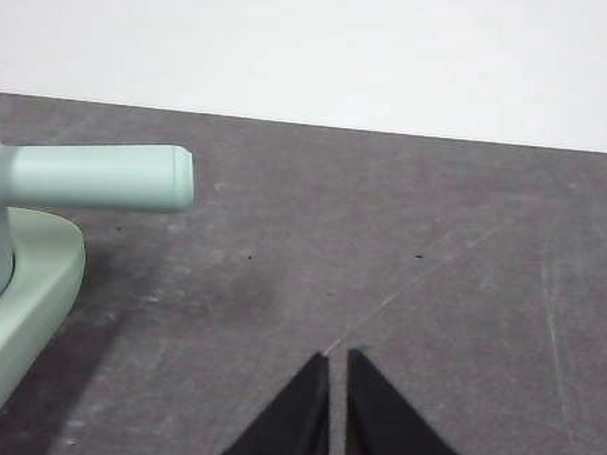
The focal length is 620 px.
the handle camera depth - 0.272 m.
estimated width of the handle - 0.028 m.
